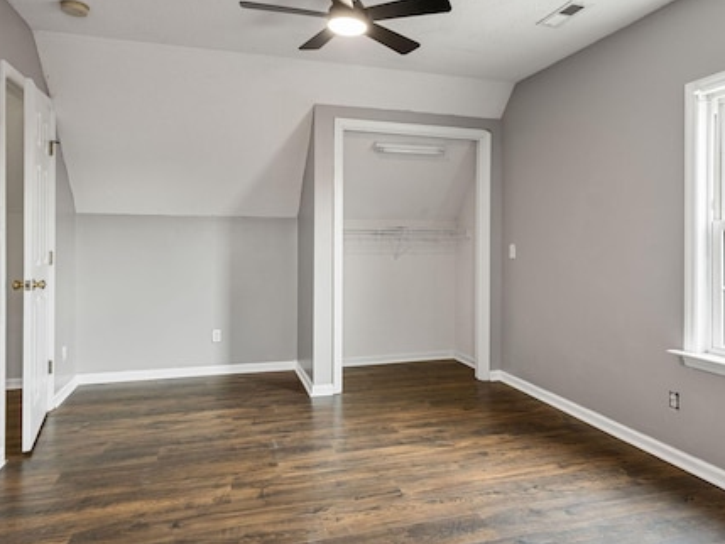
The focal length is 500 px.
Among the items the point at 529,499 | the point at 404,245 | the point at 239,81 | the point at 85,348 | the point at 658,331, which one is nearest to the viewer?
the point at 529,499

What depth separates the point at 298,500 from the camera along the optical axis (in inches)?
96.0

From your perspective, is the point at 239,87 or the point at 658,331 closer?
the point at 658,331

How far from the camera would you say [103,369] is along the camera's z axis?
444 cm

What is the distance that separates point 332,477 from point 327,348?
4.80 ft

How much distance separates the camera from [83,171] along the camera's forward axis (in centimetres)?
406

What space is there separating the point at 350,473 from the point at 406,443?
528 mm

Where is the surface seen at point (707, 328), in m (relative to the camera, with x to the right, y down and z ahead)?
(1.86, 0.30, 2.65)

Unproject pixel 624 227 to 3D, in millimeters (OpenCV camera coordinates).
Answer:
(1657, -288, 3081)

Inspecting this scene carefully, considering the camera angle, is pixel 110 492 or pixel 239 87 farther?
pixel 239 87

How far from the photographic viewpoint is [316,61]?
3.64 m

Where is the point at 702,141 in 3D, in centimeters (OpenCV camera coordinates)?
(182, -70, 257)

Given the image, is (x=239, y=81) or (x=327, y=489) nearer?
(x=327, y=489)

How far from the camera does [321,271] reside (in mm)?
4000

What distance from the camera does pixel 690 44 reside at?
2583 millimetres

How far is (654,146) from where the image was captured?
2.83 meters

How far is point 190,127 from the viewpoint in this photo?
392 cm

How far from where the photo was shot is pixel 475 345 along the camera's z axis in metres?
4.70

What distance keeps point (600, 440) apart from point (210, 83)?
11.9 ft

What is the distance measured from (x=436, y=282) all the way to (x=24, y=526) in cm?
392

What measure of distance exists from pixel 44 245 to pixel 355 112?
2448 millimetres

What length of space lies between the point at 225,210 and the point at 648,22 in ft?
11.7

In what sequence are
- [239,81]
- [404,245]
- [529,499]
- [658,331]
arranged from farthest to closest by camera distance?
[404,245] > [239,81] > [658,331] > [529,499]
